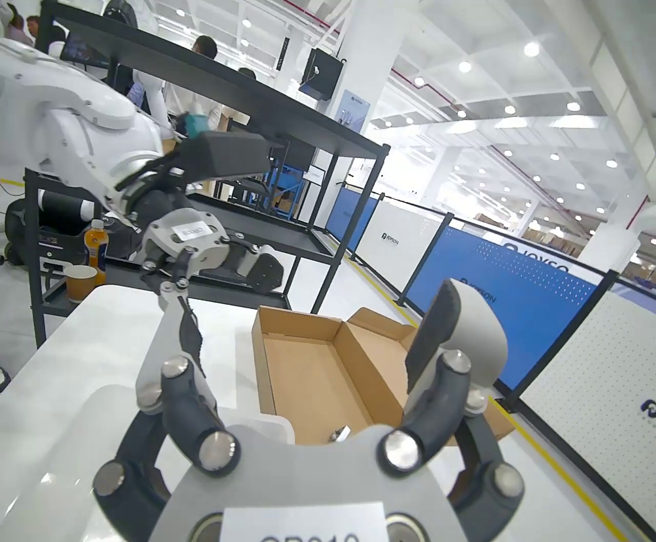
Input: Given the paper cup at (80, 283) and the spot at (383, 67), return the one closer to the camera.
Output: the paper cup at (80, 283)
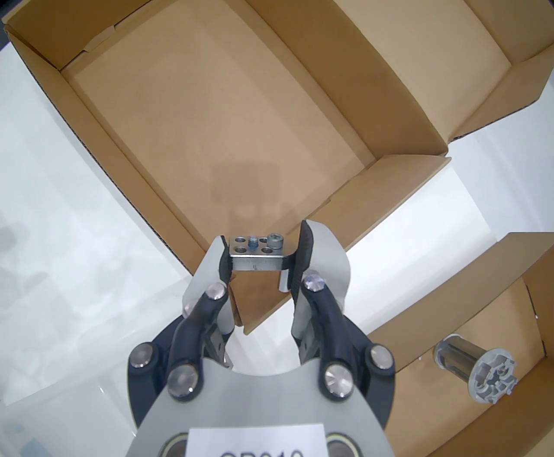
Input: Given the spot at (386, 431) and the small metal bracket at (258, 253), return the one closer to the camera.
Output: the small metal bracket at (258, 253)
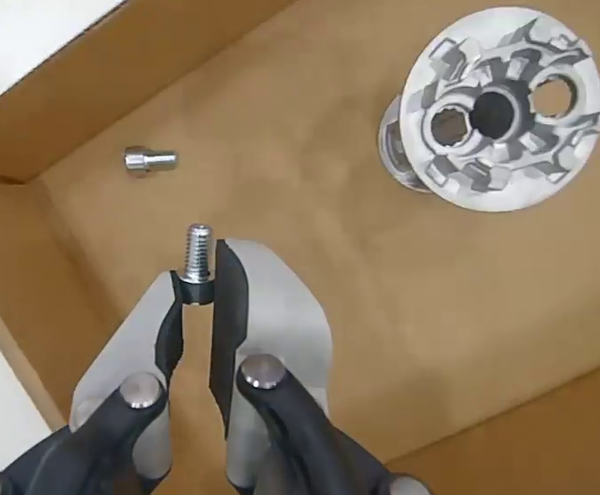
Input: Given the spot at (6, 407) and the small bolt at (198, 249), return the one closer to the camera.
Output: the small bolt at (198, 249)
